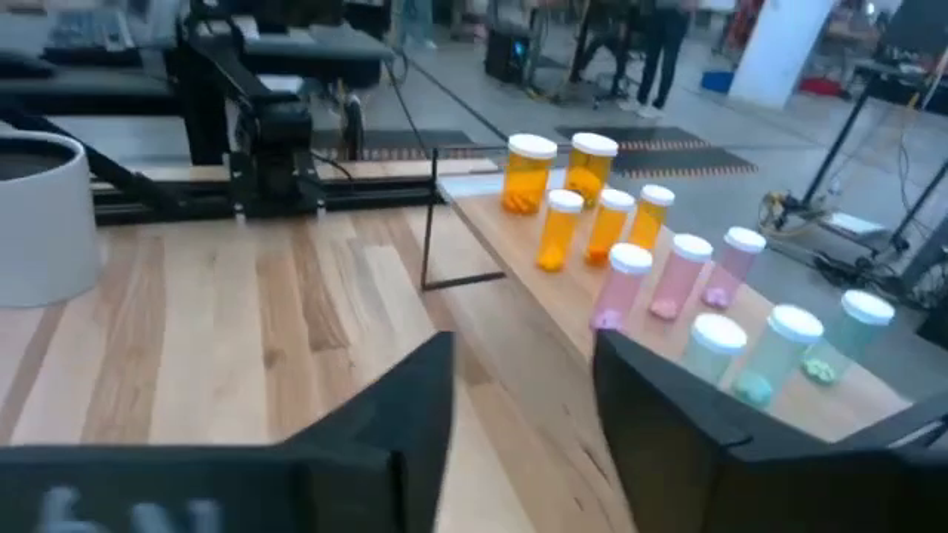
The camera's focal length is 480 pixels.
(1) A robot computes the horizontal offset from the white cap at pixel column 867, row 308 to the small orange bottle at pixel column 616, row 202 in image pixels, with x increasing rightward. Is that offset positive or negative?
Solution: Negative
(2) Which side of the photo is the white cap at pixel column 867, row 308 on, left or right?
Solution: Right
(3) After mirroring the image top-to-bottom, on which side of the gripper, left or right, would the small orange bottle at pixel column 616, row 202 sit?
Solution: Right
